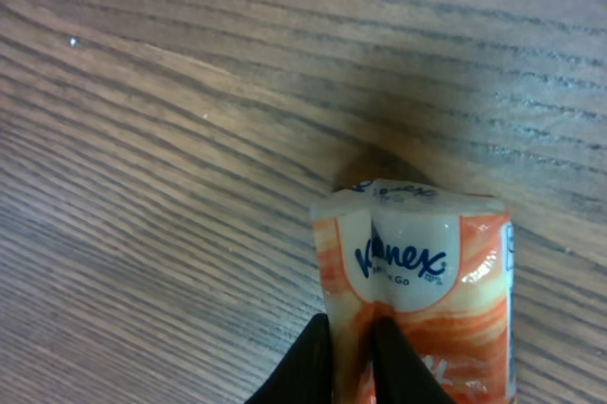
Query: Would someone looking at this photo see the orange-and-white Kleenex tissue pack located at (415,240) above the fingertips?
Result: Yes.
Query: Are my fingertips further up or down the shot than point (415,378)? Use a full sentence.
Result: In the shot, the fingertips appear further up.
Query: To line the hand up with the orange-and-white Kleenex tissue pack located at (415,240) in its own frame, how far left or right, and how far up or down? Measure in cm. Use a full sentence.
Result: Move the gripper 1.5 cm to the right and 2.4 cm up.
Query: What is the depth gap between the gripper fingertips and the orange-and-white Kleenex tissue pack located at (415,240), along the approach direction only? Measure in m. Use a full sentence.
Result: The along-axis distance from the fingertips to the orange-and-white Kleenex tissue pack located at (415,240) works out to 0.007 m.
